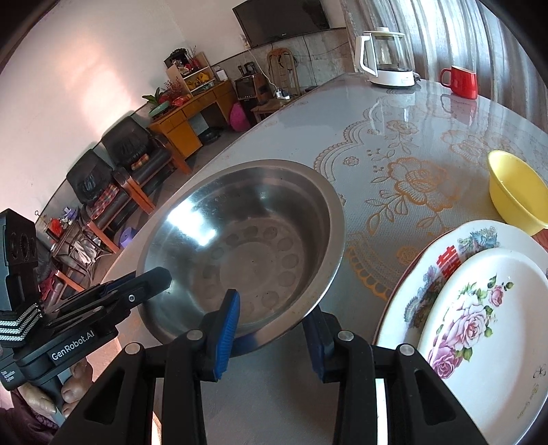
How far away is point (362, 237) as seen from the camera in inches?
6.63

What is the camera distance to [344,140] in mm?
266

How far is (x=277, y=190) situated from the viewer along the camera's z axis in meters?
0.181

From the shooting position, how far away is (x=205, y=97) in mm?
2136

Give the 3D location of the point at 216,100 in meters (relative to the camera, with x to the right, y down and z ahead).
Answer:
(-0.670, -1.787, 2.240)

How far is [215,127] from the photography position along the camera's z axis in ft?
8.861

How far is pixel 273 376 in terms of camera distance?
0.412 ft

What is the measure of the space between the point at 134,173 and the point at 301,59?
2.158m

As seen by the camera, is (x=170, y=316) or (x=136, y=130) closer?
(x=170, y=316)

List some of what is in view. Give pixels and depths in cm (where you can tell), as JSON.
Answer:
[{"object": "white kettle", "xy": [387, 58]}, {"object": "yellow bowl", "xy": [517, 191]}, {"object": "red mug", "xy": [460, 82]}, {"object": "larger patterned plate", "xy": [421, 274], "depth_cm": 9.4}, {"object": "large steel basin", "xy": [246, 239], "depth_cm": 19.4}, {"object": "small floral plate", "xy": [479, 308]}]

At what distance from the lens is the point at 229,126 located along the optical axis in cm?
257.5

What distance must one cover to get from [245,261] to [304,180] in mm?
85

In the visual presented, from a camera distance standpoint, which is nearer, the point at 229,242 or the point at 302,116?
the point at 229,242

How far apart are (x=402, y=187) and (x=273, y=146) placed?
21.1cm

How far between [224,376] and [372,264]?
0.477ft

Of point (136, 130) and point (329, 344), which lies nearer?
point (329, 344)

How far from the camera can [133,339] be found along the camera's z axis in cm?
18.1

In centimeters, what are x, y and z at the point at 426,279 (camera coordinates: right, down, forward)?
(8.9, 2.3, 9.2)
